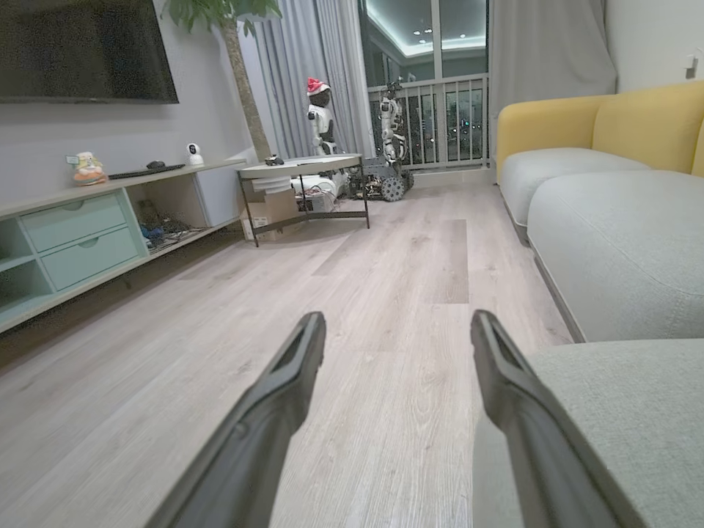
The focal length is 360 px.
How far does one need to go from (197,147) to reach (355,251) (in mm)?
1350

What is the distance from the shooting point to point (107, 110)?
82.06 inches

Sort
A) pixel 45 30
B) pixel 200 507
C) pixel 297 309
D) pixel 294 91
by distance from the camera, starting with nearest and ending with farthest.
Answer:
pixel 200 507, pixel 297 309, pixel 45 30, pixel 294 91

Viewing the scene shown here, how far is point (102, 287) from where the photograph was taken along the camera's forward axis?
2.118 metres

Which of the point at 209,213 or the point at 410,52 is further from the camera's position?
the point at 410,52

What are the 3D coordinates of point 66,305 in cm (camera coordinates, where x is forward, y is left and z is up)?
(193.5, 138.4, -20.3)

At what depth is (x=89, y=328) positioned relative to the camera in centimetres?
163.4

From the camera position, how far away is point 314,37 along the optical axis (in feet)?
11.457

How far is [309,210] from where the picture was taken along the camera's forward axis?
300.4cm

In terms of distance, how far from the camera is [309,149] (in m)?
3.772

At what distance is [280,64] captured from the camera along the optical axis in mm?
3573

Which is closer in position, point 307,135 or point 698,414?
point 698,414

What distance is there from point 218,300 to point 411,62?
3204mm

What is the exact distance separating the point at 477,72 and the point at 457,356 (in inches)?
135.02

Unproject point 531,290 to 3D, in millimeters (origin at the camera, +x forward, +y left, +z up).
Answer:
(1283, -657, -98)

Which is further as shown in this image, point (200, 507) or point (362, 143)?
point (362, 143)

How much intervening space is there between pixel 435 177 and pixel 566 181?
254.9 cm

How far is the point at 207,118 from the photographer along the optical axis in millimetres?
2804

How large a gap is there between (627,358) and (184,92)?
9.610ft

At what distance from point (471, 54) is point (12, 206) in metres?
3.641

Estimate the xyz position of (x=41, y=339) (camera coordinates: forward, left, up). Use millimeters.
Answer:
(1603, 1247, -304)

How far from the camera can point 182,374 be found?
116.1 centimetres

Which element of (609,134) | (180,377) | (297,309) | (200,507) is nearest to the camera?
(200,507)
